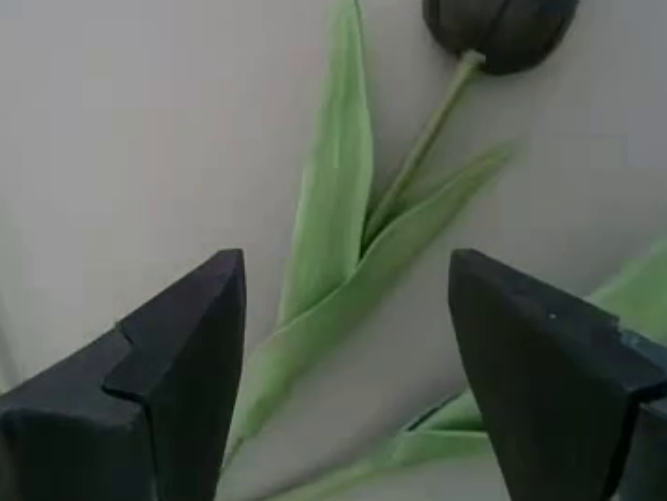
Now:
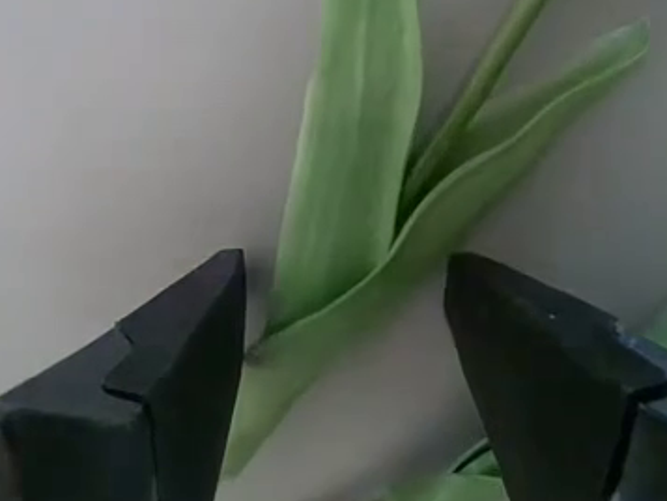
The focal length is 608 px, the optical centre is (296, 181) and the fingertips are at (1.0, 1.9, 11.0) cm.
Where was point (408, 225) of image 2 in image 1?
[368, 251]
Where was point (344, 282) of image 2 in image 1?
[326, 288]
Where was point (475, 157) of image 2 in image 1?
[410, 210]
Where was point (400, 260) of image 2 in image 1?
[364, 277]
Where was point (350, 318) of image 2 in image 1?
[332, 317]
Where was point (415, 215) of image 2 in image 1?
[373, 245]
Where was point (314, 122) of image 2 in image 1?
[309, 185]
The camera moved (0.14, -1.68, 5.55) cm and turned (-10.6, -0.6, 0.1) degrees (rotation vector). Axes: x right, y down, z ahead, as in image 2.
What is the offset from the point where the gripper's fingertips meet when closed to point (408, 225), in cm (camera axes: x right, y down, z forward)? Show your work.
Match in image 1: (368, 251)
Lens distortion: small
Without the rotation = (368, 251) rotated by (10.6, 0.6, -0.1) degrees = (374, 138)
Shift in y = 138 - 225 = -87 px
Pixels from centre = 138 - 181 = -43 px
Depth = (focal length × move down - pixels from centre × move ahead) / shift = (608 × (-1.68) - (-43) × 5.55) / (-87) = (-1021.44 - (-238.65)) / (-87) = -782.79 / (-87) = 9.0 cm
Right of the camera = (x - centre x) × depth / focal length = (408 - 296) × 9.0 / 608 = 1.7 cm
Down from the camera = (y - centre y) × depth / focal length = (225 - 181) × 9.0 / 608 = 0.7 cm
From the fingertips = (right, down, depth) - fingertips = (1.7, 0.7, 9.0) - (1.0, 1.9, 11.0) = (0.7, -1.2, -2.0) cm
Would the fingertips close on that exact spot? no
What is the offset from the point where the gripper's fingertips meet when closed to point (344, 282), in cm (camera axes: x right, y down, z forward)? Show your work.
Match in image 1: (326, 288)
Lens distortion: small
Without the rotation = (326, 288) rotated by (10.6, 0.6, -0.1) degrees = (332, 174)
Shift in y = 174 - 282 = -108 px
Pixels from centre = 174 - 181 = -7 px
Depth = (focal length × move down - pixels from centre × move ahead) / shift = (608 × (-1.68) - (-7) × 5.55) / (-108) = (-1021.44 - (-38.85)) / (-108) = -982.59 / (-108) = 9.1 cm
Right of the camera = (x - centre x) × depth / focal length = (344 - 296) × 9.1 / 608 = 0.7 cm
Down from the camera = (y - centre y) × depth / focal length = (282 - 181) × 9.1 / 608 = 1.5 cm
From the fingertips = (right, down, depth) - fingertips = (0.7, 1.5, 9.1) - (1.0, 1.9, 11.0) = (-0.3, -0.4, -1.9) cm
Would the fingertips close on that exact spot? maybe
